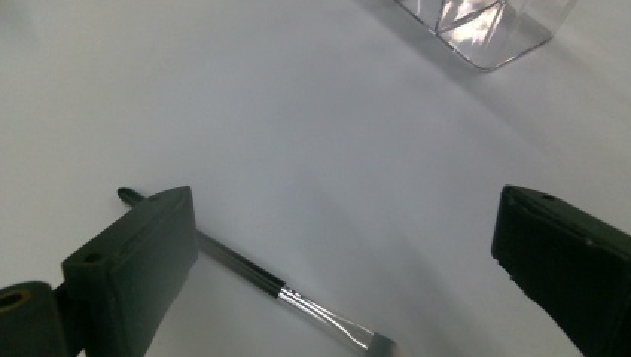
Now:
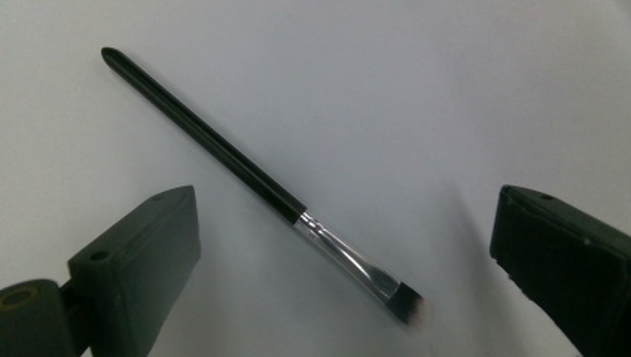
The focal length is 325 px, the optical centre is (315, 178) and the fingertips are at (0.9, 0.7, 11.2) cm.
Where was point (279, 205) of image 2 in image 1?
[263, 284]
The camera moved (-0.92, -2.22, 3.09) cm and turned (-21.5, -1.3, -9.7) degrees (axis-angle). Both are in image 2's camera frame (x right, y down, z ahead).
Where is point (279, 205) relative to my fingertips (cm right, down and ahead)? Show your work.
Same point in image 1: (263, 284)
Lens distortion: small
With the camera's turn undone = (263, 284) rotated by (21.5, 1.3, 9.7) degrees = (266, 150)
Shift in y = 150 − 205 = -55 px
Pixels from centre = 150 − 178 = -28 px
Depth = (focal length × move down − pixels from centre × move ahead) ÷ shift = (325 × (-2.22) − (-28) × 3.09) ÷ (-55) = (-721.5 − (-86.52)) ÷ (-55) = -634.98 ÷ (-55) = 11.5 cm
Right of the camera = (x − centre x) × depth ÷ focal length = (279 − 315) × 11.5 ÷ 325 = -1.3 cm
Down from the camera = (y − centre y) × depth ÷ focal length = (205 − 178) × 11.5 ÷ 325 = 1.0 cm
Offset = (right, down, depth) − fingertips = (-1.3, 1.0, 11.5) − (0.9, 0.7, 11.2) = (-2.2, 0.3, 0.3) cm
Between the fingers? maybe
